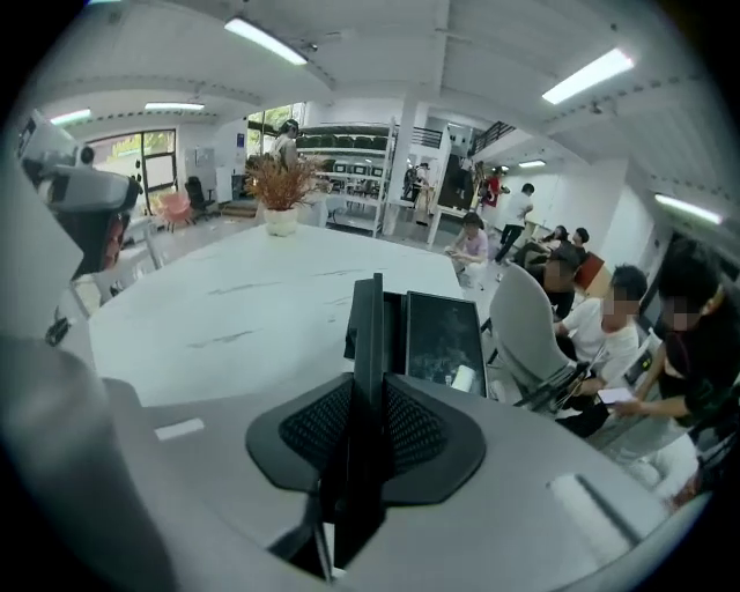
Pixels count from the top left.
line length the grey chair at column 525, row 331 to the spot at pixel column 244, row 269 (centimeters) = 83.8
camera-nearest of the spot at pixel column 245, row 215 and the grey chair at column 525, row 331 = grey chair at column 525, row 331
more remote of the spot at pixel column 526, row 345 and the spot at pixel column 244, row 269 = spot at pixel column 526, row 345
spatial distance the spot at pixel column 526, row 345 to the spot at pixel column 266, row 407 (centimeters) = 72.5
the spot at pixel column 286, row 246 range from camera (centimeters) = 45.7
the spot at pixel column 266, row 407 depth (centimeters) = 14.4
